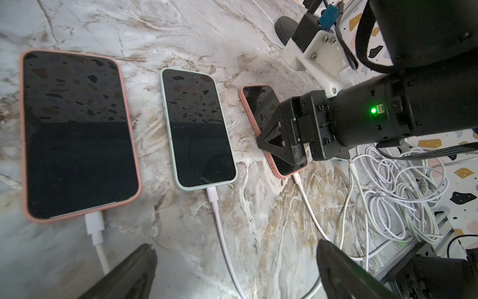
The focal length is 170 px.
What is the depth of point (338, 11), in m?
0.17
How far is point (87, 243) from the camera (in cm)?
13.0
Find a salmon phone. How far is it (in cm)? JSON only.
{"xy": [260, 103], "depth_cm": 26.7}
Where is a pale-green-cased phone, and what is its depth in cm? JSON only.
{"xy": [197, 126], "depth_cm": 20.0}
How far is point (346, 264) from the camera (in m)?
0.07
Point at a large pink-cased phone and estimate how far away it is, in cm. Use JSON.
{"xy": [78, 132], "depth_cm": 14.4}
